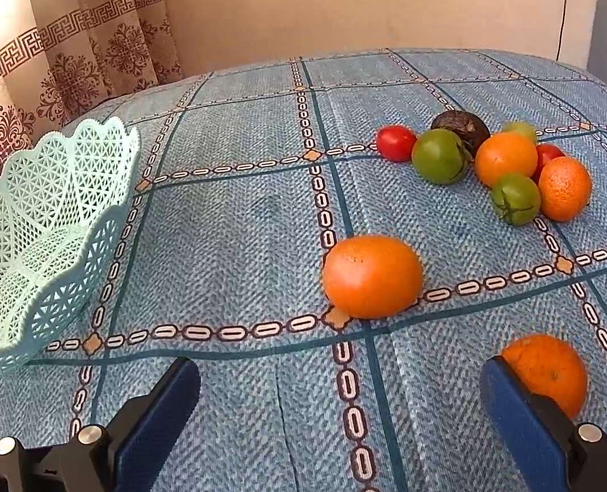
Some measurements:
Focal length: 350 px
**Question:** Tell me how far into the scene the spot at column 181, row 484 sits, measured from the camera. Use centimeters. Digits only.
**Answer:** 10.5

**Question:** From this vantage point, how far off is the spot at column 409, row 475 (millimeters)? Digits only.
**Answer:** 101

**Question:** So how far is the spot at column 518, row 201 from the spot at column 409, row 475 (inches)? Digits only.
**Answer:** 5.8

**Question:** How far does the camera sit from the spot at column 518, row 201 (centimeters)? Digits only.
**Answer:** 16.2

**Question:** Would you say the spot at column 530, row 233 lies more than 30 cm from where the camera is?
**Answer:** no

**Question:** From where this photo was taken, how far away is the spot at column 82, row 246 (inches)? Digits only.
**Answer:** 4.6

